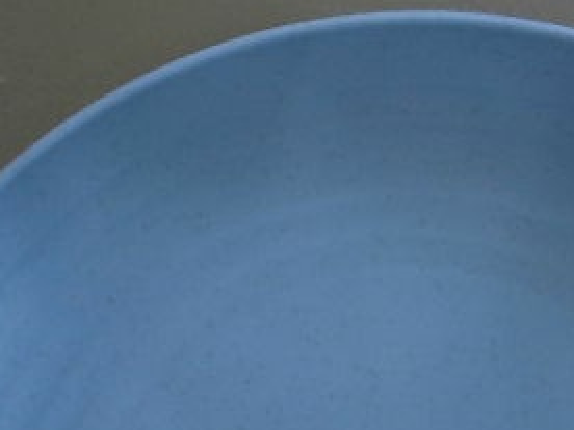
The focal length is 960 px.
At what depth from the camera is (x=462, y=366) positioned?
19.6 centimetres

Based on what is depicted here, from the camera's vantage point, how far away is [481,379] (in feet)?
0.640

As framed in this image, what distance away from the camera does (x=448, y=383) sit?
0.642ft

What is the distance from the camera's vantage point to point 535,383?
7.62 inches

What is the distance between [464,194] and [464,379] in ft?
0.124

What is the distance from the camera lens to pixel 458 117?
19.4 cm

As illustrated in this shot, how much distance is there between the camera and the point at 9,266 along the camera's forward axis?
19.1 centimetres

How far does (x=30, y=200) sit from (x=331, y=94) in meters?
0.063

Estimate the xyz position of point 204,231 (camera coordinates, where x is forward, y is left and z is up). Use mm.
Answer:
(202, 17, -3)

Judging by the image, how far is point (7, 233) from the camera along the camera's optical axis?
18.9 centimetres

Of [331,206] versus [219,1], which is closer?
[331,206]

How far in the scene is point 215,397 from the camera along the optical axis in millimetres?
199

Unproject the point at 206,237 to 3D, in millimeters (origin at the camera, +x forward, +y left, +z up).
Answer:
(202, 17, -5)

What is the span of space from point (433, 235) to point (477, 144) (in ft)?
0.069

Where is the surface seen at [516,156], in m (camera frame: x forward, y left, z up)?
(0.195, -0.047, 0.012)

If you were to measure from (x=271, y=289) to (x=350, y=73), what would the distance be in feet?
0.158

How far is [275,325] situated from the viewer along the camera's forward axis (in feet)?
0.659

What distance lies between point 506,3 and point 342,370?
0.090 meters

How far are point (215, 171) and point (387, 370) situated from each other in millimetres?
54

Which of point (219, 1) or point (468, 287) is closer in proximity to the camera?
point (468, 287)

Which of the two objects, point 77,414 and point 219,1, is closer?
point 77,414
